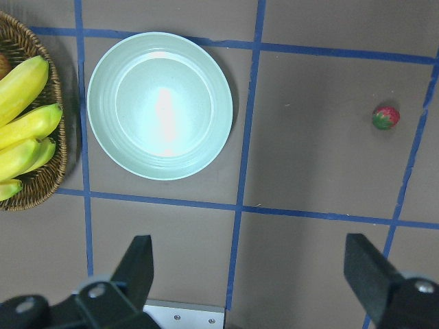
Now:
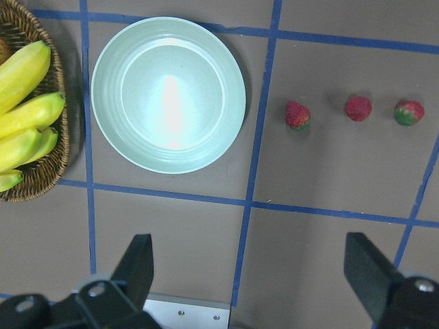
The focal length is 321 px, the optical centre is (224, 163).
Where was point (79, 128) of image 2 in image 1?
[76, 138]
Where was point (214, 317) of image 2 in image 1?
[209, 321]
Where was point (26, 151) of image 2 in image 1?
[25, 161]
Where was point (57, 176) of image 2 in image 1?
[56, 185]
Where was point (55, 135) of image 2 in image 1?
[54, 145]
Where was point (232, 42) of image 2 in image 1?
[219, 54]
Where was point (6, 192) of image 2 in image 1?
[6, 201]
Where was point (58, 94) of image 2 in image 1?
[56, 105]
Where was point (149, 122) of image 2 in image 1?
[143, 131]
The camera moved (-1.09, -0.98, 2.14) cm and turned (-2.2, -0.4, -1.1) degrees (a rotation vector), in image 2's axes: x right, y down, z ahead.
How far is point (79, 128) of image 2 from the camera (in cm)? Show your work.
Match in image 1: (76, 138)
Lens distortion: small
Corrected for the turn = (76, 138) rotated by (2.2, 0.4, 1.1) degrees = (79, 123)
Parallax in y = 123 - 128 = -5 px, too small to triangulate
Depth: about 44.7 cm
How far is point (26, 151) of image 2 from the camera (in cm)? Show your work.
Match in image 1: (25, 161)
Lens distortion: small
Corrected for the turn = (25, 161) rotated by (2.2, 0.4, 1.1) degrees = (28, 145)
Parallax in y = 145 - 151 = -6 px, too small to triangulate
Depth: about 37.7 cm
